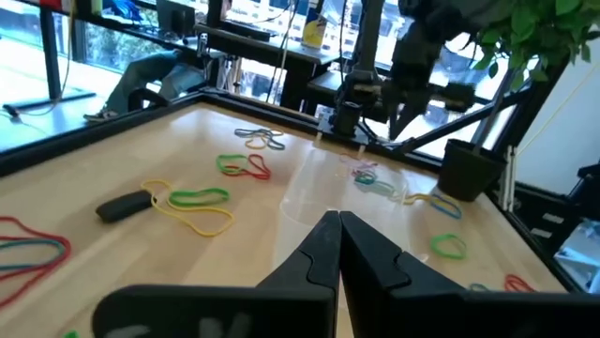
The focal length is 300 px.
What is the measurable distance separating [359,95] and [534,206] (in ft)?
1.655

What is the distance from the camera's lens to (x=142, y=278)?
26.3cm

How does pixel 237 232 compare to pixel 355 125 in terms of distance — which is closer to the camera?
pixel 237 232

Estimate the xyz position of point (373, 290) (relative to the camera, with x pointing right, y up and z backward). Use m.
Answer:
(0.016, -0.026, -0.067)

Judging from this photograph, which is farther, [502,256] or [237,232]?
[502,256]

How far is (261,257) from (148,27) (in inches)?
90.48

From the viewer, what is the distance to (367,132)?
0.761m

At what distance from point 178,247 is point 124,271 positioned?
53mm

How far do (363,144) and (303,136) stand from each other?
0.144 meters

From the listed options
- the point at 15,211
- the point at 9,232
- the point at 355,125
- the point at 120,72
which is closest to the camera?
the point at 9,232

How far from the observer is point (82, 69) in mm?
3350

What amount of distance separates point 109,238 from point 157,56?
2876 millimetres

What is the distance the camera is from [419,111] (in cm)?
45.5

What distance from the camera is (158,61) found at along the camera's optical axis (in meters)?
2.699

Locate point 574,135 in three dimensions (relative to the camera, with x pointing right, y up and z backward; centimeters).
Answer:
(136.8, 18.5, -151.4)

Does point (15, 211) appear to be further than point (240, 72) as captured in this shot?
No

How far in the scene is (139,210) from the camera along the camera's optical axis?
0.337 m

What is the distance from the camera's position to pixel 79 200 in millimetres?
327

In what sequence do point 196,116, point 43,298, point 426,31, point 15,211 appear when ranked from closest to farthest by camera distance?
point 43,298, point 15,211, point 426,31, point 196,116

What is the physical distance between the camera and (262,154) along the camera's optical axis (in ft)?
1.855

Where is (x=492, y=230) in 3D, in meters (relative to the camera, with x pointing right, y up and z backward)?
(0.336, -0.103, -0.533)

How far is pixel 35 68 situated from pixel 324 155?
4.055 meters

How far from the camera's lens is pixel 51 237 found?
276mm
